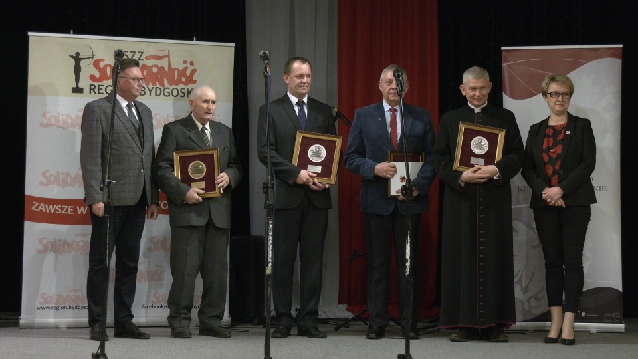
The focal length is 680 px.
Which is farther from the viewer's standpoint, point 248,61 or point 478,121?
point 248,61

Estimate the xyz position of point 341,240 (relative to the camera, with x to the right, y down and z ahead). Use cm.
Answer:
(20, 54, 600)

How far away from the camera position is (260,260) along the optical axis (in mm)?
5605

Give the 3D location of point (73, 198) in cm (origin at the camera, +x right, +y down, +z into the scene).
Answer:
(-189, 15, 527)

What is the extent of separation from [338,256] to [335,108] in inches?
60.4

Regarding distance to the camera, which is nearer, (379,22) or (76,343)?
(76,343)

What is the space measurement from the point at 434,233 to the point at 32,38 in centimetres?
361

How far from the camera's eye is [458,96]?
619 centimetres

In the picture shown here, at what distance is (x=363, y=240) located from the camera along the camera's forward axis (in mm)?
5992

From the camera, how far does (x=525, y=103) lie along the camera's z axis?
209 inches

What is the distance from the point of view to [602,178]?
523 cm

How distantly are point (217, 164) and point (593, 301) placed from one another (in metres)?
3.00

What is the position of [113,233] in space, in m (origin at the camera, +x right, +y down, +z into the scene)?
(-1.42, 0.37, 4.72)

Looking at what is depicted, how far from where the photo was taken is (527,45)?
606 centimetres

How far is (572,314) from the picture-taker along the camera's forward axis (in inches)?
181

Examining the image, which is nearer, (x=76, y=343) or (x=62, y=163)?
(x=76, y=343)

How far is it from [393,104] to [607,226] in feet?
6.27

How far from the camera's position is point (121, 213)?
4.75 meters

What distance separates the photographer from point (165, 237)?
5.42 meters

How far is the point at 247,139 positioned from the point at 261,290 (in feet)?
4.52

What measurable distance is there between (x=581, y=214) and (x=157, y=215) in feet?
9.82
